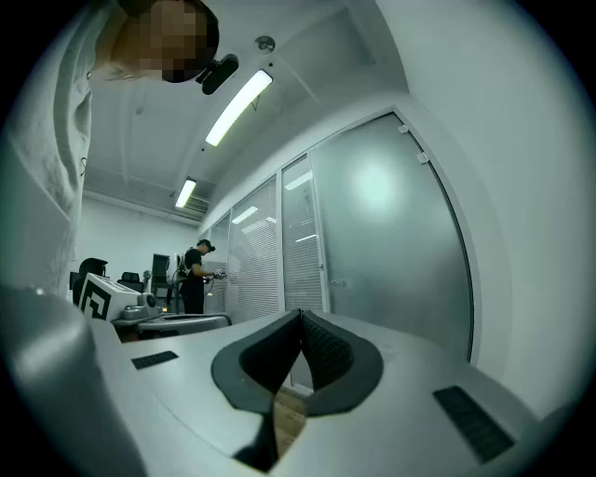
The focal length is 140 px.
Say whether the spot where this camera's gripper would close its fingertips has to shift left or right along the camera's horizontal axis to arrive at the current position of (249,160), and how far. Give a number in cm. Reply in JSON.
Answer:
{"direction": "left", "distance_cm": 85.6}

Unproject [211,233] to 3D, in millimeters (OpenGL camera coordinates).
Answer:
(-1912, 104, -2800)

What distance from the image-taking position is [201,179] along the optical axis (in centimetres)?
304.6

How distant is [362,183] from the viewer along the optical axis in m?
0.88

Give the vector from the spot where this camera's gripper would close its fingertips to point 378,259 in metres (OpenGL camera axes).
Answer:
(0.461, -0.069, -0.629)

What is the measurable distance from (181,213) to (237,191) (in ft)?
8.46

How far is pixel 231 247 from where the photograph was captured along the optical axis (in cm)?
198.7

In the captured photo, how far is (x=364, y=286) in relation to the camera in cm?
75.6

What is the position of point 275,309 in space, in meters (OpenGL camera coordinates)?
(-0.220, -0.664, -1.210)

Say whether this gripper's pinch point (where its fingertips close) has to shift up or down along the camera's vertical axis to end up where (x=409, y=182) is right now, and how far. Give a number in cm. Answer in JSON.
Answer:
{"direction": "up", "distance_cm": 38.8}

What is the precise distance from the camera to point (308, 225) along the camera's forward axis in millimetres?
1113

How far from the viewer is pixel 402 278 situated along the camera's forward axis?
0.63 meters

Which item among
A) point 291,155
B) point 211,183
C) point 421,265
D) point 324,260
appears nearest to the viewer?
point 421,265

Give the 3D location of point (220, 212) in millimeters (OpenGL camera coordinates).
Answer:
(-1598, 513, -2616)

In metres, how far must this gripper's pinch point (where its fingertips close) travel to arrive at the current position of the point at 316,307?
0.94

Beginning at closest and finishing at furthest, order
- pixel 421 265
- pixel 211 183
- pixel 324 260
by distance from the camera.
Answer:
pixel 421 265
pixel 324 260
pixel 211 183

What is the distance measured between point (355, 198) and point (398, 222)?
318 millimetres

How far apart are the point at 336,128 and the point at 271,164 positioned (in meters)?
0.91

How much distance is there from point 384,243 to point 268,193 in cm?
132.3

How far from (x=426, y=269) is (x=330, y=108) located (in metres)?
1.73

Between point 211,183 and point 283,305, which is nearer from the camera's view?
point 283,305

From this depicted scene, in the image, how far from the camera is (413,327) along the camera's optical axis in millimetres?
534

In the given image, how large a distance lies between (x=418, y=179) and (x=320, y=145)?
90.1 cm

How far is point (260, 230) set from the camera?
1561 mm

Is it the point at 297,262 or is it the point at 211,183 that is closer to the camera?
the point at 297,262

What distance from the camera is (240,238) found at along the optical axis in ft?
6.01

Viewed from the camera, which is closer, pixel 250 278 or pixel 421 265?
pixel 421 265
